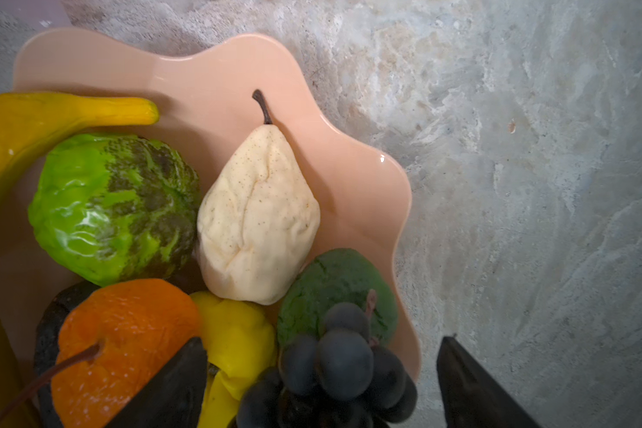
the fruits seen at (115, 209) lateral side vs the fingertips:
left
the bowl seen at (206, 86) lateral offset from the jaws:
left by 62 mm
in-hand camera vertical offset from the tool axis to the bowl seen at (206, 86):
up by 60 mm
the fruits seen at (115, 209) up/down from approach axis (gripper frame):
up by 22 mm
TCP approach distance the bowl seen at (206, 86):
111 mm
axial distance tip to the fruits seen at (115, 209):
49 mm
